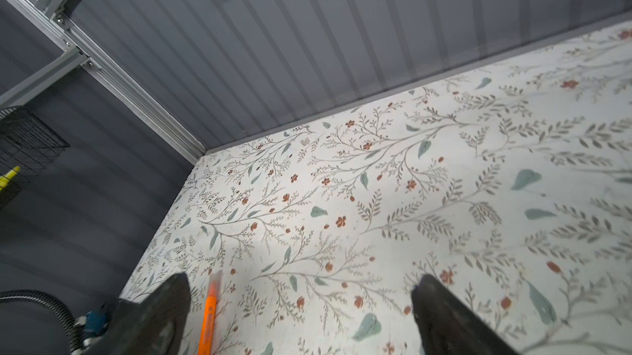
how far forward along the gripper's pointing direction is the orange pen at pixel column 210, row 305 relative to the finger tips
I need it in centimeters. 17.8
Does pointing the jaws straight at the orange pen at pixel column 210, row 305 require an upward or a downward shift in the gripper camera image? down
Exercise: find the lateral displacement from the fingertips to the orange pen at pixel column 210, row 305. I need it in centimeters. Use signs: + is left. +13.4
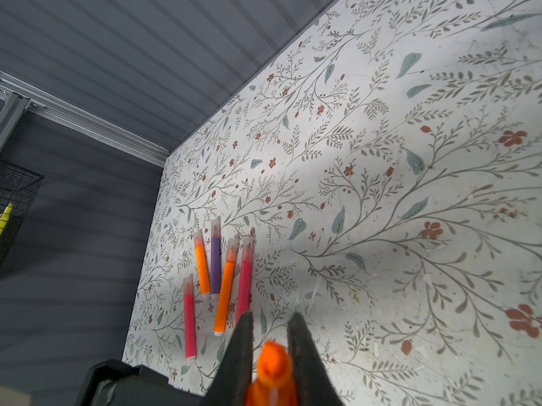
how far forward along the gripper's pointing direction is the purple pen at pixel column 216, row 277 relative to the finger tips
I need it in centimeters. 22.5
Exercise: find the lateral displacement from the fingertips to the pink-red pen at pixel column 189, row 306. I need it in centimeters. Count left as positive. +14.5
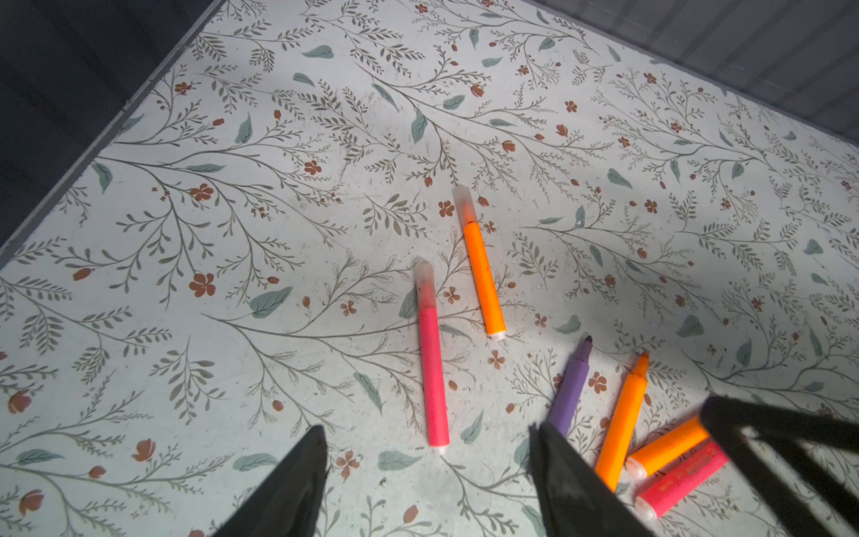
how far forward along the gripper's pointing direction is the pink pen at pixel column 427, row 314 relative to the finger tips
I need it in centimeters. 14.0
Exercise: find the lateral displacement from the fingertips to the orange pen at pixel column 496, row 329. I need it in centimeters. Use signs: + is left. -5.7
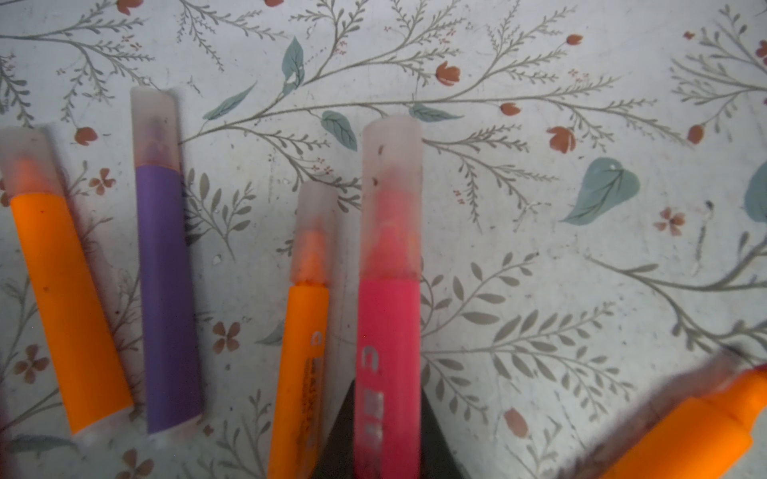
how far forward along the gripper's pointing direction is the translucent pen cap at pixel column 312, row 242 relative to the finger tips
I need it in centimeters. 3.2
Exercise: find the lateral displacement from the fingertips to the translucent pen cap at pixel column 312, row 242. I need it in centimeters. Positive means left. +2.6
